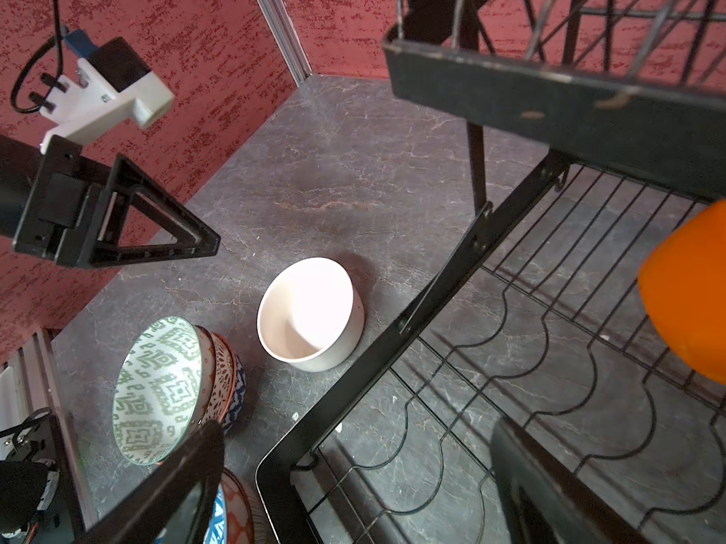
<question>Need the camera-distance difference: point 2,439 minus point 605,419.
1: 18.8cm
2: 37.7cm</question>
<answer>1</answer>
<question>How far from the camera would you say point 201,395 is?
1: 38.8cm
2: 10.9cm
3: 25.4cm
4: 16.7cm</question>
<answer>3</answer>
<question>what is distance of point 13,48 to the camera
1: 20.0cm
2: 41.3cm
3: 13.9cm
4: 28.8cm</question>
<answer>2</answer>
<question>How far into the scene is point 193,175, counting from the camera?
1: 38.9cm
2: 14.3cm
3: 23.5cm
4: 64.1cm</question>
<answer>4</answer>
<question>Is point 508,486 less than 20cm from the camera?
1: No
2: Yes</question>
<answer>2</answer>
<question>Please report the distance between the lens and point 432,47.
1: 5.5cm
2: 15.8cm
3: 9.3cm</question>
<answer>3</answer>
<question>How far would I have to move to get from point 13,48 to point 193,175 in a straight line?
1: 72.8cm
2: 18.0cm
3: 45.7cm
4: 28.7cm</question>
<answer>4</answer>
